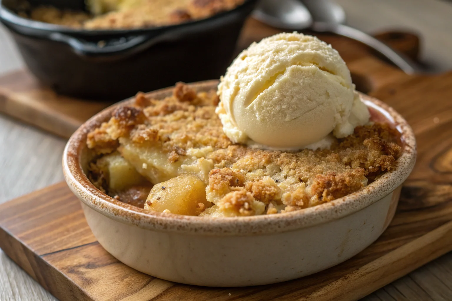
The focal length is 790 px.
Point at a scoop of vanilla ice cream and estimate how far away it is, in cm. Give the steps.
Location: (288, 94)
Edge pixels: (219, 94), (356, 94)
Span in the image = 356 − 219 = 137 px
True span ≈ 6.4 cm
Depth = focal length × true span ÷ span in the image = 790 × 6.4 ÷ 137 = 36.9 cm
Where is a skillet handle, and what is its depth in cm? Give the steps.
Location: (108, 44)
Edge pixels: (50, 39), (162, 40)
Span in the image = √((162 − 50)² + (40 − 39)²) = 112 px
True span ≈ 6.9 cm
Depth = focal length × true span ÷ span in the image = 790 × 6.9 ÷ 112 = 48.7 cm
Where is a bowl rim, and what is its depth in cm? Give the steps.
Location: (233, 223)
Edge pixels: (70, 188), (407, 177)
Span in the image = √((407 − 70)² + (188 − 177)²) = 337 px
True span ≈ 14.2 cm
Depth = focal length × true span ÷ span in the image = 790 × 14.2 ÷ 337 = 33.3 cm
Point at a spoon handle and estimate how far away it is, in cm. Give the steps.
Location: (370, 43)
Edge pixels: (314, 21), (422, 70)
Span in the image = √((422 − 314)² + (70 − 21)²) = 119 px
True span ≈ 8.6 cm
Depth = focal length × true span ÷ span in the image = 790 × 8.6 ÷ 119 = 57.1 cm
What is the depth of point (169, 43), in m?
0.494
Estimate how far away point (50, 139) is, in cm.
51.4
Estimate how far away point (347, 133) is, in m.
0.376
